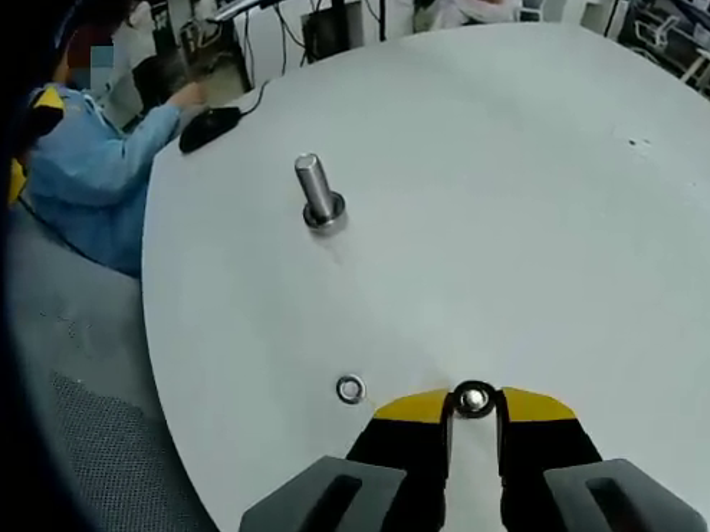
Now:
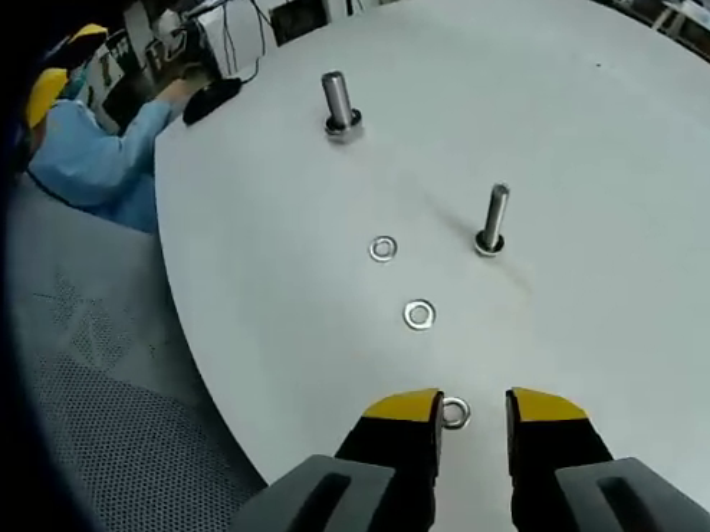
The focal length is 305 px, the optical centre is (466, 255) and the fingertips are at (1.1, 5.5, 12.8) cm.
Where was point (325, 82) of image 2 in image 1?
[299, 170]
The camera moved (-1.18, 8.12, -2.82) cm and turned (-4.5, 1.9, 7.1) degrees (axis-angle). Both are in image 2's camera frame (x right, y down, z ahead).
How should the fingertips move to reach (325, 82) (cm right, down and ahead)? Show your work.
Same point in image 1: (299, 170)
Lens distortion: too large to triangulate
Estimated depth ≈ 19.4 cm
Right of the camera ≈ -11.2 cm
Down from the camera ≈ -13.8 cm
Offset = (right, down, depth) - fingertips = (-11.2, -13.8, 19.4) - (1.1, 5.5, 12.8) = (-12.3, -19.3, 6.6) cm
Between the fingers? no
